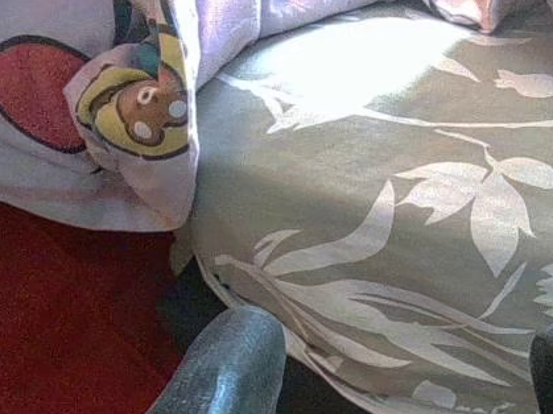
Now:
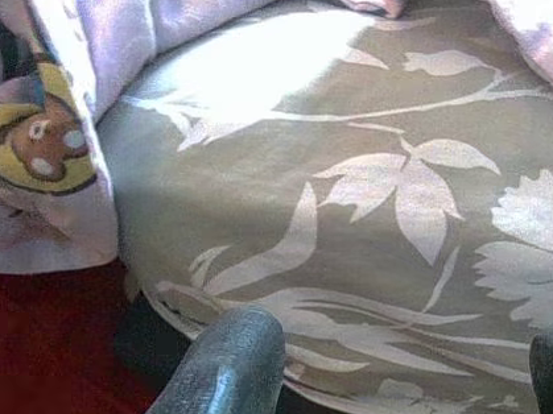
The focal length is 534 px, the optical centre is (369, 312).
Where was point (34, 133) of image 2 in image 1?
[142, 98]
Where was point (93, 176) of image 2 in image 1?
[185, 145]
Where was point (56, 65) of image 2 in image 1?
[176, 37]
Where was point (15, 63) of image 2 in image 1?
[126, 30]
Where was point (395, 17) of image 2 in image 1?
[489, 33]
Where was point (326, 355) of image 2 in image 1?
[371, 348]
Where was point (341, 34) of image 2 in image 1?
[436, 43]
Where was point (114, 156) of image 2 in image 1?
[203, 129]
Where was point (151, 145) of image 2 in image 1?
[241, 124]
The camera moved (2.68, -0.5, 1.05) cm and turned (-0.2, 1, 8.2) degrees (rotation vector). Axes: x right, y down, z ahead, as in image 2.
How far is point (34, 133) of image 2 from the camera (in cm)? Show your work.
Same point in image 1: (142, 98)
Lens distortion: small
Corrected for the turn = (142, 98) rotated by (0.2, -1, -8.2) degrees = (102, 130)
Disparity in x = 102 - 34 = 68 px
Pixels from centre = 102 - 369 = -267 px
Depth = (focal length * move right - pixels from centre * move ahead) / disparity = (534 * 2.68 - (-267) * 1.05) / 68 = (1431.12 - (-280.35)) / 68 = 1711.47 / 68 = 25.2 cm
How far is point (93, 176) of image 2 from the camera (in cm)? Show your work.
Same point in image 1: (185, 145)
Lens distortion: small
Corrected for the turn = (185, 145) rotated by (0.2, -1, -8.2) degrees = (152, 171)
Disparity in x = 152 - 93 = 59 px
Pixels from centre = 152 - 369 = -217 px
Depth = (focal length * move right - pixels from centre * move ahead) / disparity = (534 * 2.68 - (-217) * 1.05) / 59 = (1431.12 - (-227.85)) / 59 = 1658.97 / 59 = 28.1 cm
